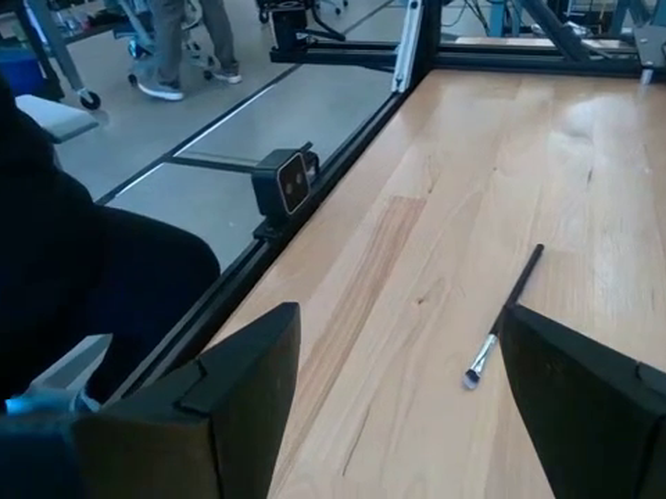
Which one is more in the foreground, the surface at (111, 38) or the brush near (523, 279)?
brush near (523, 279)
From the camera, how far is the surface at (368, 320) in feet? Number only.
1.0
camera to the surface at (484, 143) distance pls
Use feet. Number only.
1.6
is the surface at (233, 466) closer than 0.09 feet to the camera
no
